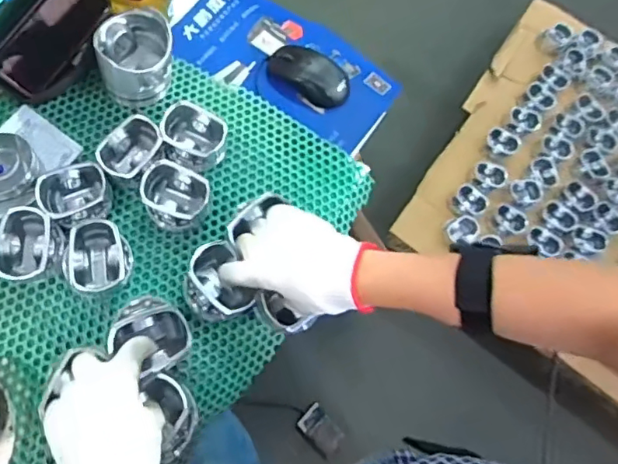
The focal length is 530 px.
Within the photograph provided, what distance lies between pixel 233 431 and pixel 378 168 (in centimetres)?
68.3

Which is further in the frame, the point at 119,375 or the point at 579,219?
the point at 579,219

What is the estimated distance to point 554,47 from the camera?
1.42 metres

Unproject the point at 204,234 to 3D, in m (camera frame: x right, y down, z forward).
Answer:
(-0.123, 0.002, 0.605)

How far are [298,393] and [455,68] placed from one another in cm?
96.1

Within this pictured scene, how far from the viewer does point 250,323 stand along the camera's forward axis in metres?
0.60

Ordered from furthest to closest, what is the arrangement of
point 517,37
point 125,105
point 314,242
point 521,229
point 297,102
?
point 517,37 → point 521,229 → point 297,102 → point 125,105 → point 314,242

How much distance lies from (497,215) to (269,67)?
2.659 ft

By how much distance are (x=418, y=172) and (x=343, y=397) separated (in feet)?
1.90

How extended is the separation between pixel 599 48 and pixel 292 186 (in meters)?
1.16

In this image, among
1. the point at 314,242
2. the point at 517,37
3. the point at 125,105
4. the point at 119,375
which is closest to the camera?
the point at 119,375

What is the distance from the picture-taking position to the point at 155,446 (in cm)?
44.2

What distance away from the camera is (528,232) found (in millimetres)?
1324

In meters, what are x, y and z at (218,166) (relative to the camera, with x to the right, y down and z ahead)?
(-0.111, -0.080, 0.625)

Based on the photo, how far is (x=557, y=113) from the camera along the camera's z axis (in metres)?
1.41

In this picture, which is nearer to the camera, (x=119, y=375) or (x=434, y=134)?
(x=119, y=375)

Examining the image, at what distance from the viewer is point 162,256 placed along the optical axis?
0.59 metres

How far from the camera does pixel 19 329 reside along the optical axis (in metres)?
0.54

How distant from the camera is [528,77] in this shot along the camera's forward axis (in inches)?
55.63

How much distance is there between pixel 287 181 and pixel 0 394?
389mm

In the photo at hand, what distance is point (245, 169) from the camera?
63.2cm

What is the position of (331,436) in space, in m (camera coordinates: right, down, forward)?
(0.037, 0.452, 1.288)

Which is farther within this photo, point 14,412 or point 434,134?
point 434,134
